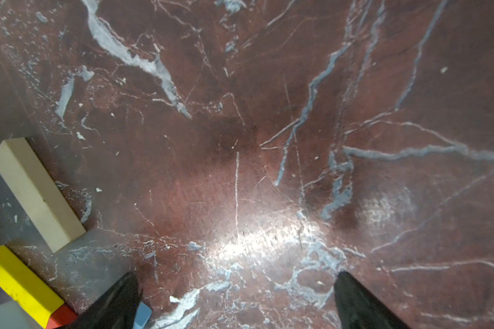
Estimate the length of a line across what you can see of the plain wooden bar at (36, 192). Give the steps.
Actual size: about 3.1 cm
Edge pixels: (20, 203), (53, 181)
Apparent size = sqrt((53 - 20)^2 + (203 - 181)^2) = 40 px
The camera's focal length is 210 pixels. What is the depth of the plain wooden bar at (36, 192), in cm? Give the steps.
Depth = focal length * actual size / apparent size = 210 * 3.1 / 40 = 16.3 cm
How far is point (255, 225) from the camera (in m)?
0.134
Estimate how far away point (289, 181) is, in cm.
12.1
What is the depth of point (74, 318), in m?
0.217
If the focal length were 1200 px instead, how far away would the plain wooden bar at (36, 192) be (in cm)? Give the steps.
Depth = focal length * actual size / apparent size = 1200 * 3.1 / 40 = 93.0 cm
